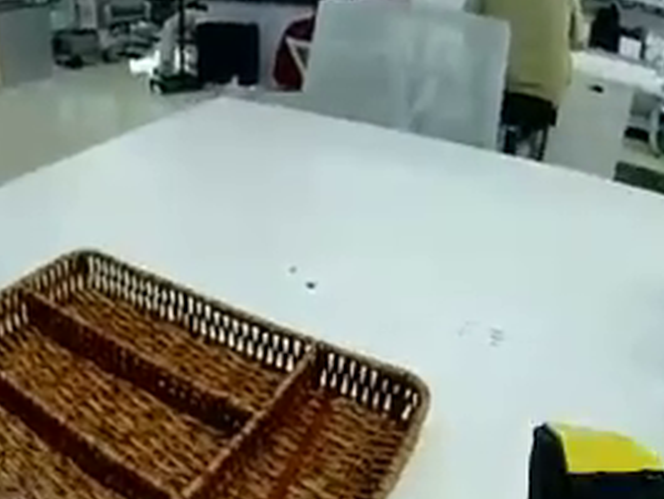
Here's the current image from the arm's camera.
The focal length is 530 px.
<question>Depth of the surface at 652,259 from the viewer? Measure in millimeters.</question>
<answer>689</answer>
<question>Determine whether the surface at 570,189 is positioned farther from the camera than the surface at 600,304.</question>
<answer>Yes</answer>
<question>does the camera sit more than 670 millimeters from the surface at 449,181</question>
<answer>Yes</answer>
